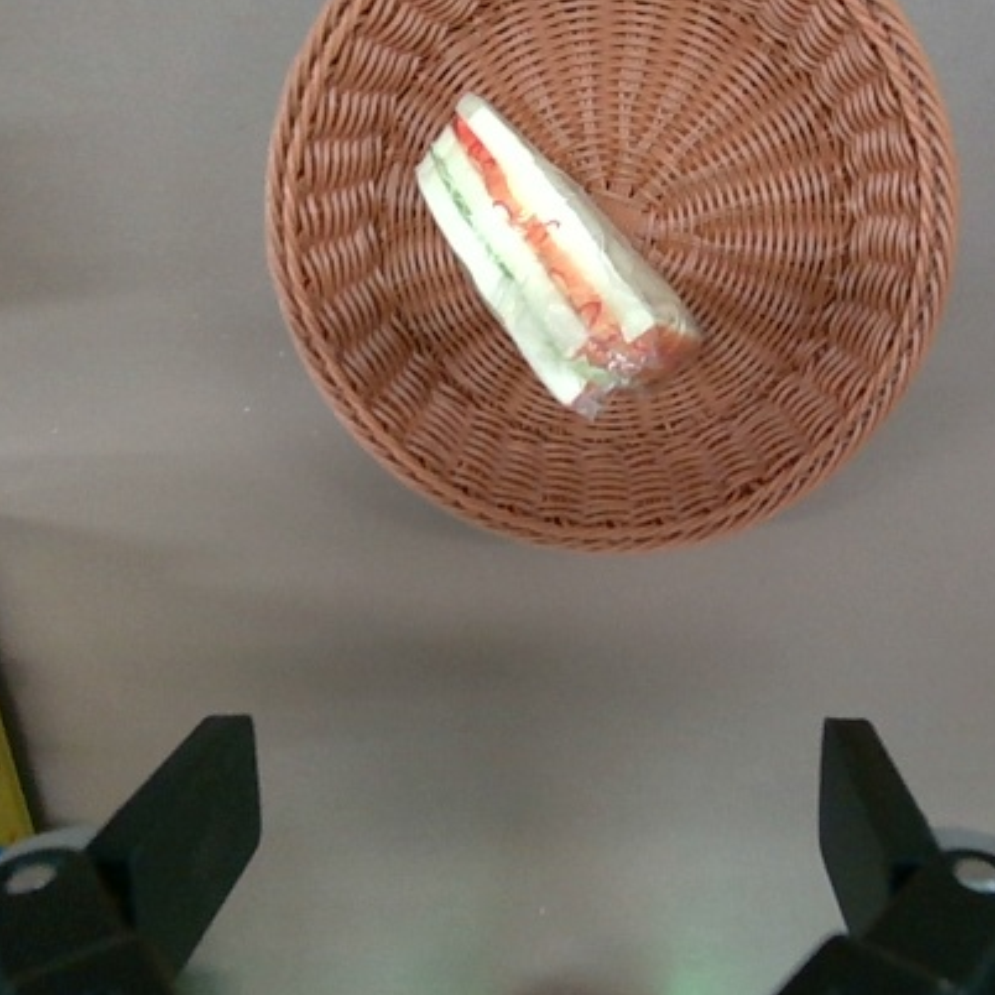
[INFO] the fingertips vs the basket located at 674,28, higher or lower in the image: lower
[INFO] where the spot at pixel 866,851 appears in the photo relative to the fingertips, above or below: below
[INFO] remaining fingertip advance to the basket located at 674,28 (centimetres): 28.8
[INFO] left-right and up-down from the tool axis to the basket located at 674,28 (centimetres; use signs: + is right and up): (3.8, 18.0)
